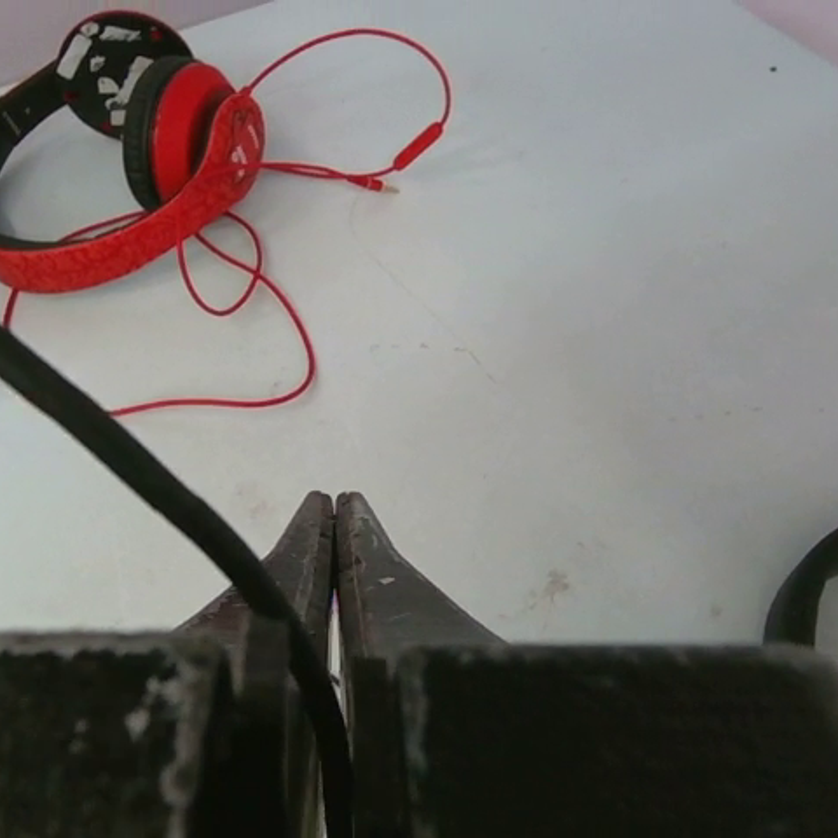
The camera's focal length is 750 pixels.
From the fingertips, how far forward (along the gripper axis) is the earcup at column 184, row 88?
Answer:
308 millimetres in the pointing direction.
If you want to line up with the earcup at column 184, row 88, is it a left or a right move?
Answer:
Left, judging by the image.
